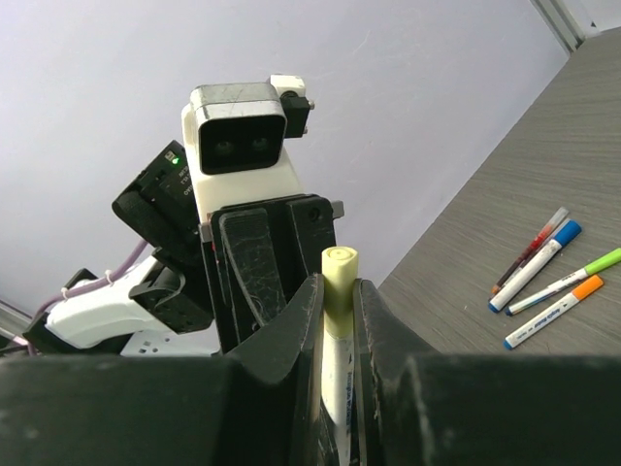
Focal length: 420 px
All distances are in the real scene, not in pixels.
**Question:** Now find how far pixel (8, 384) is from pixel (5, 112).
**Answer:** They're about 756 mm apart.

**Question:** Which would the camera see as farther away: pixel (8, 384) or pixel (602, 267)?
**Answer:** Pixel (602, 267) is deeper.

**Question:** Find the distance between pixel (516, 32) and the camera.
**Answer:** Its depth is about 763 mm.

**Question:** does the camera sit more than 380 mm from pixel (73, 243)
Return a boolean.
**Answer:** True

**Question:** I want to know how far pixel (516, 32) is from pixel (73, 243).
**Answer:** Best guess: 866 mm.

